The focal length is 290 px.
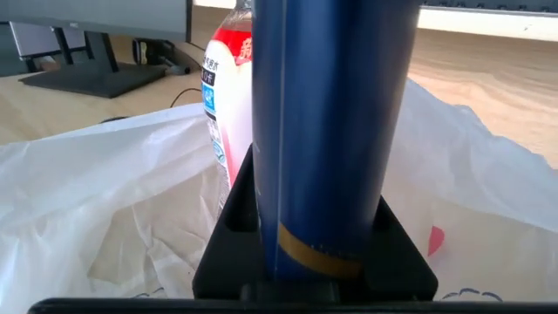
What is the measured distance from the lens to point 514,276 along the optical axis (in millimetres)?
136

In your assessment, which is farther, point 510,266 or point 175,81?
point 175,81

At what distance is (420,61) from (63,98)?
0.635m

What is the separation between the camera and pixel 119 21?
528 millimetres

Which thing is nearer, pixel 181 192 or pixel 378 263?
pixel 378 263

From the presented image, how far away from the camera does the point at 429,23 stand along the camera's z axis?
29.0cm

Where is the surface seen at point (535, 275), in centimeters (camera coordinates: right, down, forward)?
(11.7, 5.3, 12.8)

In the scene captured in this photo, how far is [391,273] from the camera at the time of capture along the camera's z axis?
0.224ft

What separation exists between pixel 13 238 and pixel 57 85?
1.737ft

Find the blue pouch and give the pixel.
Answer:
[331,121]

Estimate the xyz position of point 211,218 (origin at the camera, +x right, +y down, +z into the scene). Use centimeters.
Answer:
(-5.9, 5.5, 25.6)

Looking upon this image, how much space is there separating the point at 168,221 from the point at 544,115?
453 mm

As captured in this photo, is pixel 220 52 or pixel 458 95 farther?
pixel 458 95

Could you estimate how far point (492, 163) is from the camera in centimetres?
13.2

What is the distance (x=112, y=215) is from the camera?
9.78 inches

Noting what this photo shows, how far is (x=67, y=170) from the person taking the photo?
0.198m

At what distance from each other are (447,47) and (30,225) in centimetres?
47.5

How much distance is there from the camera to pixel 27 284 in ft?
0.590
